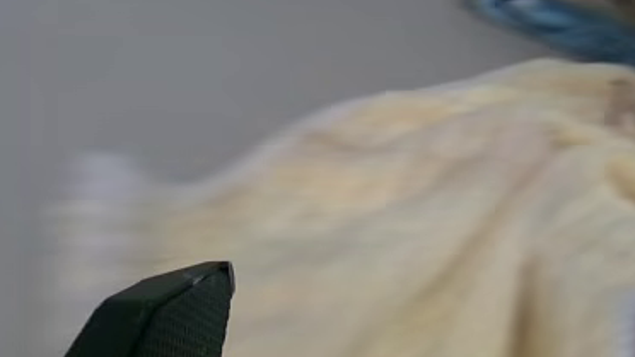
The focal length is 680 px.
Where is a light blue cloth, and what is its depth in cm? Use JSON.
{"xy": [584, 35], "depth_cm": 52.3}
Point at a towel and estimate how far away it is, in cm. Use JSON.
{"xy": [451, 253], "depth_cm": 22.5}
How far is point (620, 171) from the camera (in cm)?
31.3
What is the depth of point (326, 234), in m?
0.222
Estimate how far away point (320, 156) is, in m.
0.260
